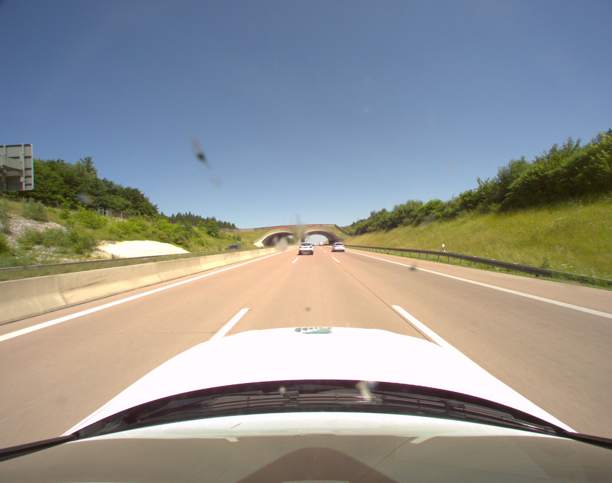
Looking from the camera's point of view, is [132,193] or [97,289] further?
[132,193]

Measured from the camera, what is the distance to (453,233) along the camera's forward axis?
25.2m

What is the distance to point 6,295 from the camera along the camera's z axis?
15.5 ft

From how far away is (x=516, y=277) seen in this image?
9.06 meters

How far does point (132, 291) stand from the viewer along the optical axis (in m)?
7.44

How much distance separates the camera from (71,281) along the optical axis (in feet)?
19.7

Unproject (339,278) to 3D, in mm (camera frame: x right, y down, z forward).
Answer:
(1207, 1544, 9313)

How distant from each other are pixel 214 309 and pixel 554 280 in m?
11.4

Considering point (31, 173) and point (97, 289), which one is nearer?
point (97, 289)

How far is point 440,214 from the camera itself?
3630 cm

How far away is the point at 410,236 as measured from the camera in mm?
37515

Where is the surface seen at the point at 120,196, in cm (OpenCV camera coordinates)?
(-6357, -1460, 7668)

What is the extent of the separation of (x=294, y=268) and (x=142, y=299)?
7880 millimetres

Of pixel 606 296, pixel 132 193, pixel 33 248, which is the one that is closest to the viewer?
pixel 606 296

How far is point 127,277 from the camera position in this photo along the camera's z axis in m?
7.79

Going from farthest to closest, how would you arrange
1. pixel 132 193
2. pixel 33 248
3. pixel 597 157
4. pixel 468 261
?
pixel 132 193, pixel 33 248, pixel 597 157, pixel 468 261

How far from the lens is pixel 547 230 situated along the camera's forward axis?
14693 mm

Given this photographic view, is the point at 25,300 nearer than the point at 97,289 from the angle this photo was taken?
Yes

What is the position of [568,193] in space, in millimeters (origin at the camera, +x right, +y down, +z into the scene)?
(20823, -3730, 18491)

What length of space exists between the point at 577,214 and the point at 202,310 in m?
21.8

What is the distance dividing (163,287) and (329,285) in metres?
5.79

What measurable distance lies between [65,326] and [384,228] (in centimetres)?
6380

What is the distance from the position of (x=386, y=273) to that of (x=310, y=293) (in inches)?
207
